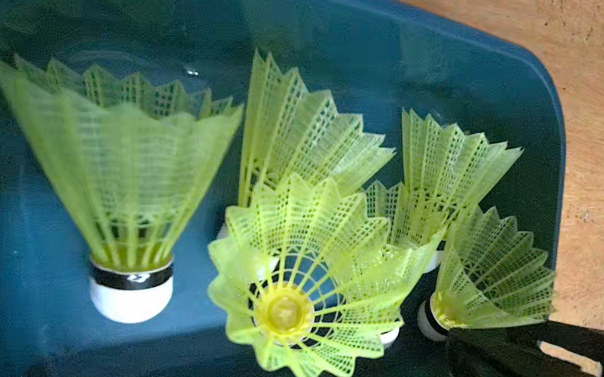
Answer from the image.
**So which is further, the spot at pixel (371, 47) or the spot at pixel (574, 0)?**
Looks like the spot at pixel (574, 0).

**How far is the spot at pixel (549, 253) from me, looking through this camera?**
Looks like 187 mm.

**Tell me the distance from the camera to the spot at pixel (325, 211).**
The spot at pixel (325, 211) sits about 158 mm away.

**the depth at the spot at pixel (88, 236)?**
Roughly 133 mm from the viewpoint.

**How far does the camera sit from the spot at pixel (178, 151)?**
The camera is 131 mm from the spot at pixel (178, 151).

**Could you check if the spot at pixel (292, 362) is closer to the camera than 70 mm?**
no

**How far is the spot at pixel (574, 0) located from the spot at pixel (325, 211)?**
It comes to 293 mm.

